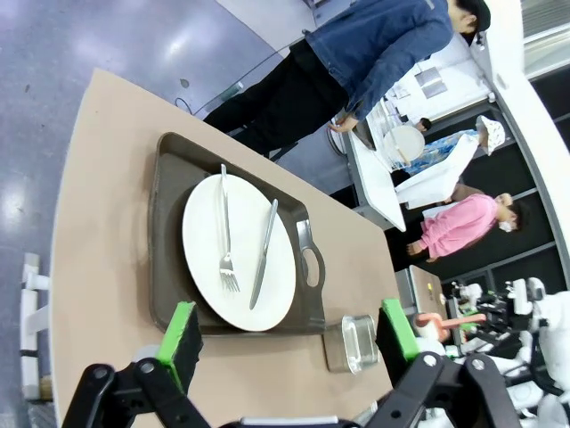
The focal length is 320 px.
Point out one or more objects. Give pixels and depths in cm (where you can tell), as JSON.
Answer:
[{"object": "table", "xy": [99, 223], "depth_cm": 33.3}, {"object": "clear plastic container", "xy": [354, 343]}, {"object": "round white plate", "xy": [245, 231], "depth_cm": 53.0}]

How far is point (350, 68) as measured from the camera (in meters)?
1.048

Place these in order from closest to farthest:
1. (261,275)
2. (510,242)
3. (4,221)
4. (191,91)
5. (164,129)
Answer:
(164,129)
(261,275)
(4,221)
(191,91)
(510,242)

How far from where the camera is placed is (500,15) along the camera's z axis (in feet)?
8.663

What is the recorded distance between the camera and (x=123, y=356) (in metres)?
0.299

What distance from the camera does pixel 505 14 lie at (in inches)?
103.05

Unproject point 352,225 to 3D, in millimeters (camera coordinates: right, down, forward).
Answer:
(209, 20, 985)

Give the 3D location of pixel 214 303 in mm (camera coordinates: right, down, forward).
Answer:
(-93, 112, 412)

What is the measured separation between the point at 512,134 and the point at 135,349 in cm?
509.5

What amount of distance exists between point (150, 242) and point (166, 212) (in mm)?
60

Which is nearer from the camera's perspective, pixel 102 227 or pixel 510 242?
pixel 102 227

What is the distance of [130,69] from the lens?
1.655 m

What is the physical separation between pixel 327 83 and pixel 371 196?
53.2 cm

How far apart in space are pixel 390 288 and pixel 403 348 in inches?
43.05

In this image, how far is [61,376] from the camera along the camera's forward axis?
233mm

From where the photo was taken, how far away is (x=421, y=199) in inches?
76.39

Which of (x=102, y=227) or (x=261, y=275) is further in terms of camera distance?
(x=261, y=275)

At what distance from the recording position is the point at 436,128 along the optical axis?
4469 mm
